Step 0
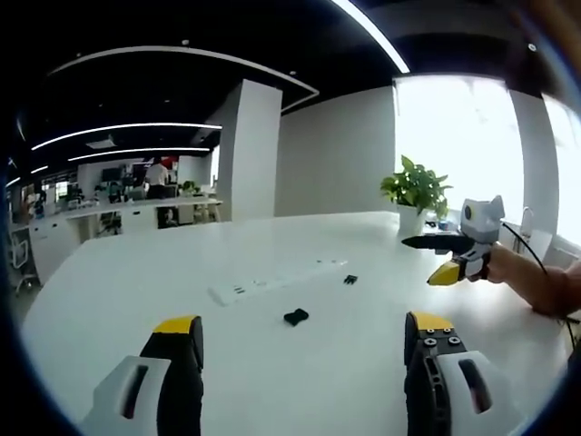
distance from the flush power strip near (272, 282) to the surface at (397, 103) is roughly 2.73 m
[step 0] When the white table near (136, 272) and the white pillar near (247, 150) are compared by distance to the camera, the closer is the white table.
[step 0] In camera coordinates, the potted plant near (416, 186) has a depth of 0.73 m.
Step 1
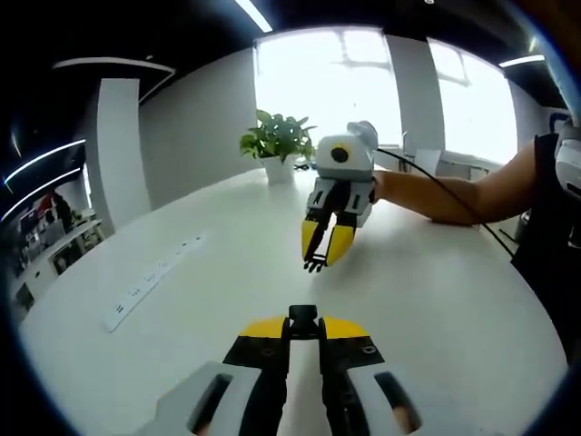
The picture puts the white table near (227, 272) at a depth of 0.26 m.
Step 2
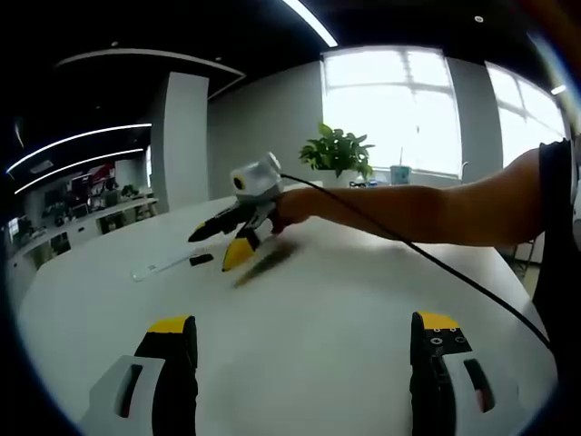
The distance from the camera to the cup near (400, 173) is 0.64 m.
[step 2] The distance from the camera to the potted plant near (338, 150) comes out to 0.82 m.
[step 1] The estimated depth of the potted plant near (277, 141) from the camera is 0.77 m.
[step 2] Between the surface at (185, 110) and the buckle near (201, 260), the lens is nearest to the buckle near (201, 260).
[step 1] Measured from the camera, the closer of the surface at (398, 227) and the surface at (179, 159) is the surface at (398, 227).
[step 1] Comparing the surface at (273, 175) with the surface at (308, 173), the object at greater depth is the surface at (308, 173).
